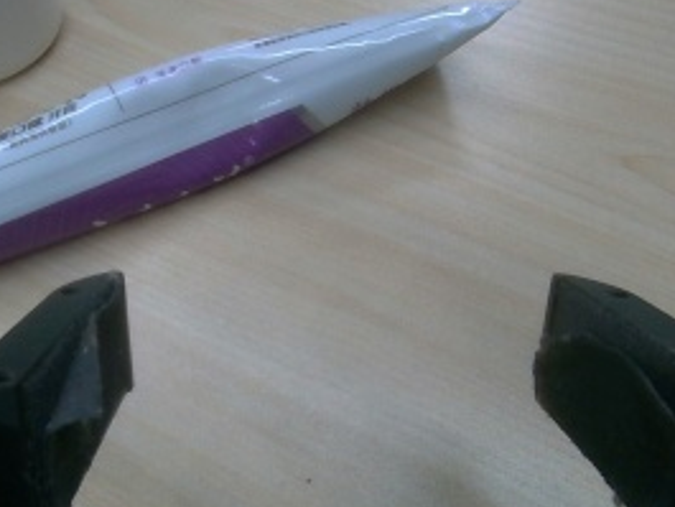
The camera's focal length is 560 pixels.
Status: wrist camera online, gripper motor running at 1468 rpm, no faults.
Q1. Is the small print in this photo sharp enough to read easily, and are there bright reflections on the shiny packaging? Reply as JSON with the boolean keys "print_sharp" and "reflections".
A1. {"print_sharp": false, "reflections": true}

Q2. Find the depth of point column 207, row 24. Measure in cm. Return JSON.
A2. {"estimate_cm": 21.4}

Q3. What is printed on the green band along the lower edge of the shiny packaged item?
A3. The band along its lower edge is purple, not green, and the pale marks on it are too blurred to read.

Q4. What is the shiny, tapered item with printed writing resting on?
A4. A light wood-grain surface

Q5. What is the depth value of the tube near column 149, row 151? Measure in cm. Return JSON.
A5. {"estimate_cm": 14.9}

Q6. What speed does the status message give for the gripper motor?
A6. The gripper motor is running at 1468 rpm.

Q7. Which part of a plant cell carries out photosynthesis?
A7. The chloroplast

